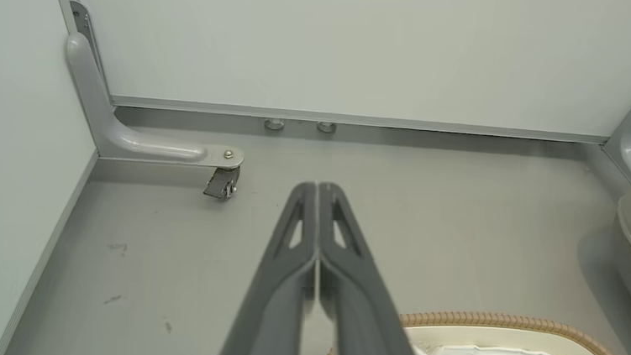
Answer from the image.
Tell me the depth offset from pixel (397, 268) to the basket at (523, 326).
Roughly -0.202m.

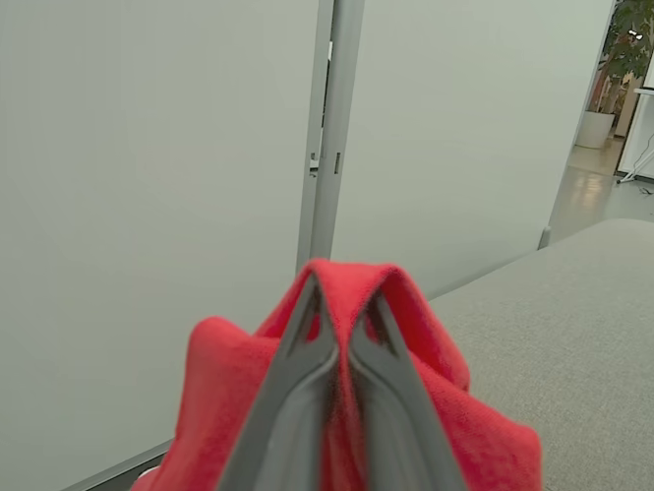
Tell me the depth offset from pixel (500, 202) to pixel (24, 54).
Roughly -0.776m.

